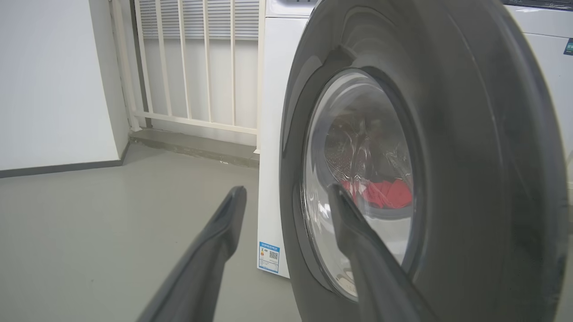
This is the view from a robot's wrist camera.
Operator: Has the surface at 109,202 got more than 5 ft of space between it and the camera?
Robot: nope
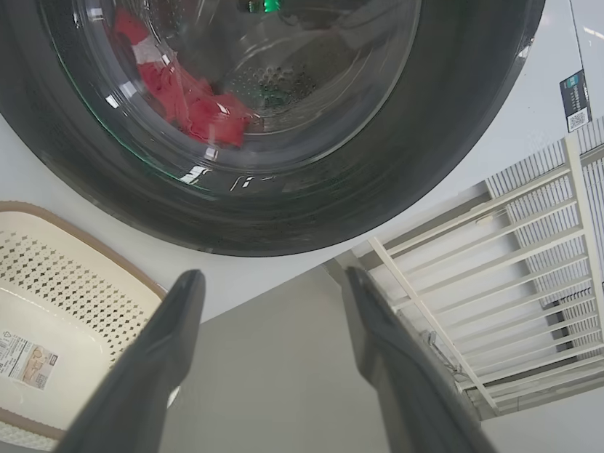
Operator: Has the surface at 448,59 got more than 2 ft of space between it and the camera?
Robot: nope
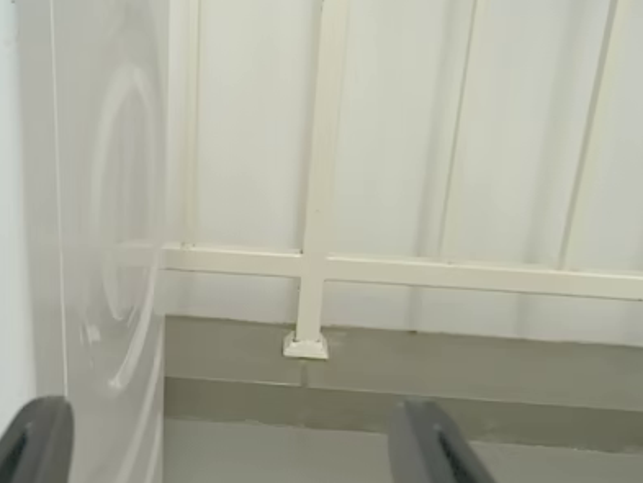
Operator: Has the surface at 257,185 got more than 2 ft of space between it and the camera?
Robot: yep
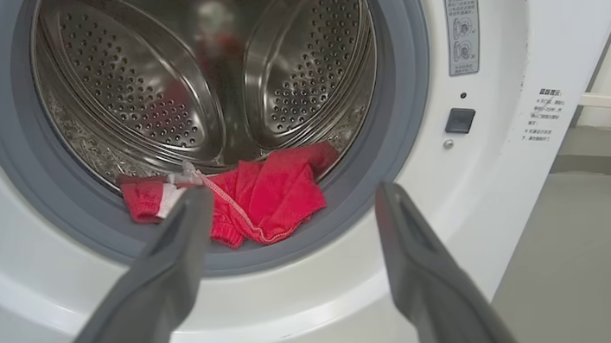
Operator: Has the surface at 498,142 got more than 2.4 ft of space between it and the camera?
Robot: nope
